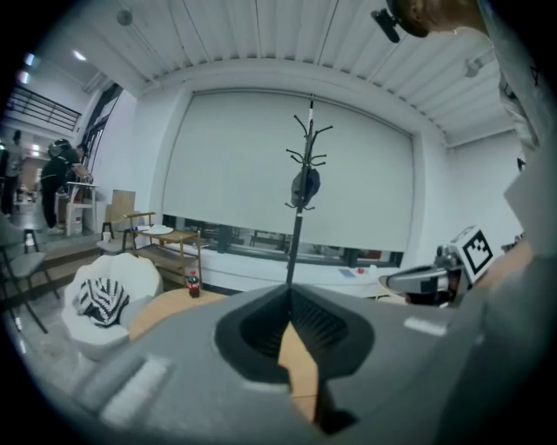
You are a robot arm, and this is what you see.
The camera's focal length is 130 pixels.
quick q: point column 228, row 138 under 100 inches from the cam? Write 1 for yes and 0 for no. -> 1
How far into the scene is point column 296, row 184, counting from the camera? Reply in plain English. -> From the lens, point column 296, row 184 is about 937 millimetres away.
